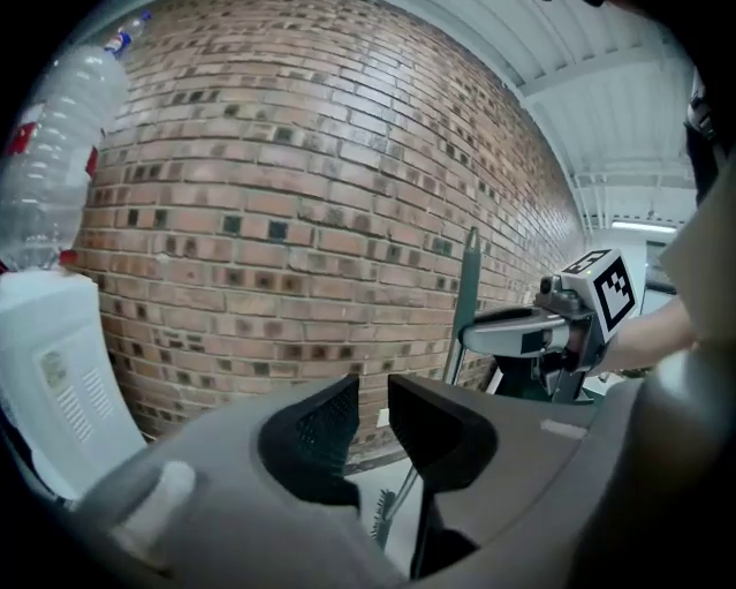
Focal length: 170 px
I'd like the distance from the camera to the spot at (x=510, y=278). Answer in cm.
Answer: about 74.6 centimeters
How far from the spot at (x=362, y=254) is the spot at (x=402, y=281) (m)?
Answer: about 0.149 meters
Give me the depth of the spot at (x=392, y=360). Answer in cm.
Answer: about 55.2 centimeters
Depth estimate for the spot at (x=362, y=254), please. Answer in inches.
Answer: about 17.4 inches
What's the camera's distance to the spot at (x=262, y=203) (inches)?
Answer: about 13.0 inches
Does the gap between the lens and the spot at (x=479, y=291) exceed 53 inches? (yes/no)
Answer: no
